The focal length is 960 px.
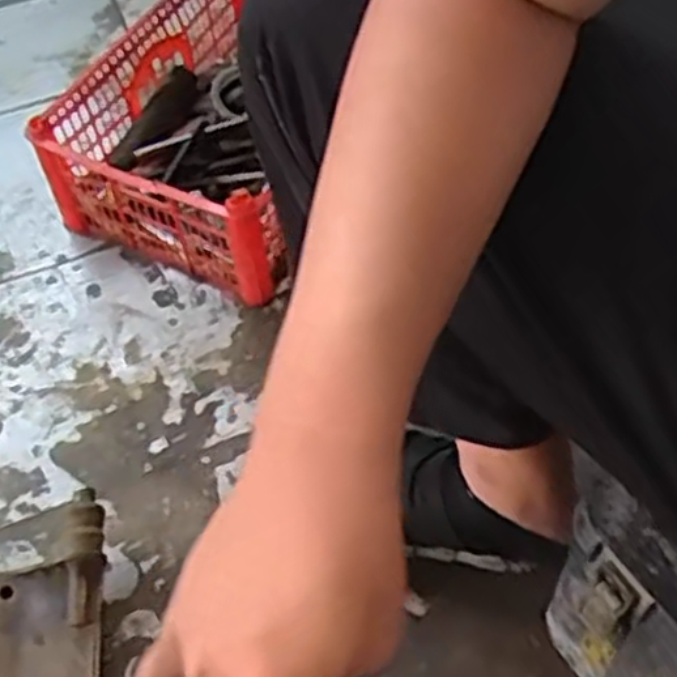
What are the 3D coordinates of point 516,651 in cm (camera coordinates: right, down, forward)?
(14.5, 25.4, 77.7)

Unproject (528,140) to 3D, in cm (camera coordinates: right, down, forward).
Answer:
(8.4, -8.7, 41.6)

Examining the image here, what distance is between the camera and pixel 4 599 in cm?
80.1

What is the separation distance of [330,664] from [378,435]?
0.08 meters

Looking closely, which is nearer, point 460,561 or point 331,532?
point 331,532

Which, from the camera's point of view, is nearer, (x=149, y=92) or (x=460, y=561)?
(x=460, y=561)

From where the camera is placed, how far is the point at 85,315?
39.24 inches

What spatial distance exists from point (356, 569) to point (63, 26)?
3.526 feet

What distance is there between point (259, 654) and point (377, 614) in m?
0.04

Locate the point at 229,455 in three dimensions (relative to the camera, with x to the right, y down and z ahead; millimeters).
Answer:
(-101, 109, 903)

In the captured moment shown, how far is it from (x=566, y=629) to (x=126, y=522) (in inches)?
15.35

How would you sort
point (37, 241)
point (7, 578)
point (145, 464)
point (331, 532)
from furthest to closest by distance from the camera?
point (37, 241), point (145, 464), point (7, 578), point (331, 532)

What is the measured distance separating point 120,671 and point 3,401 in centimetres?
29.8

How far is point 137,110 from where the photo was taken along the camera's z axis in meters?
1.08

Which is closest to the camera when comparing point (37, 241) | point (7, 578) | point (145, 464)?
point (7, 578)

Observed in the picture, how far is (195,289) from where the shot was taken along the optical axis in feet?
3.33

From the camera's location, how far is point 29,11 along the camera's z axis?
4.070ft

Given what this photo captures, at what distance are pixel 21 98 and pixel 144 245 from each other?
0.31 m

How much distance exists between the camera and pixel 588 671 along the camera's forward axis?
0.74 m

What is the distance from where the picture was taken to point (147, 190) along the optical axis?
93.7 cm

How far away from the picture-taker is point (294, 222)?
2.240 ft

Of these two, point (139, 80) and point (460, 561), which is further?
point (139, 80)

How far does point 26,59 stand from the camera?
1203 millimetres
